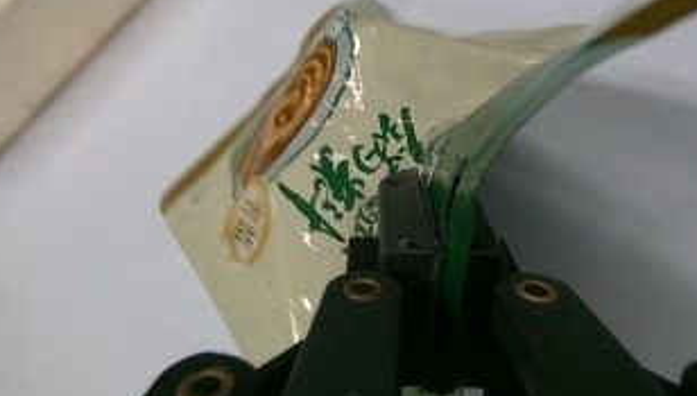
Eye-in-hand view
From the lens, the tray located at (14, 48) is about 24 centimetres away.
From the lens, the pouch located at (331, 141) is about 16 centimetres away.
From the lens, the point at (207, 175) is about 19 centimetres away.
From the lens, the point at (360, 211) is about 15 centimetres away.
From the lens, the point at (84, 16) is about 26 centimetres away.
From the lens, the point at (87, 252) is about 21 centimetres away.
